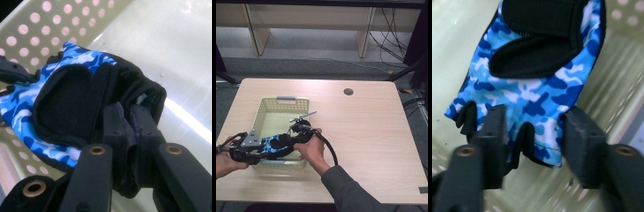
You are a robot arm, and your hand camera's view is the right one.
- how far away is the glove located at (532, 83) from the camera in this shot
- Looks like 9.8 centimeters.
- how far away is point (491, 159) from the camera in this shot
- Looks like 7.2 centimeters.
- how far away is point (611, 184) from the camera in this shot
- Looks like 6.2 centimeters.
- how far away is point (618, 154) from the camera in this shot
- Looks like 6.9 centimeters.
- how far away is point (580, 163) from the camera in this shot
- Looks like 7.5 centimeters.
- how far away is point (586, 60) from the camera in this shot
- Looks like 9.0 centimeters.
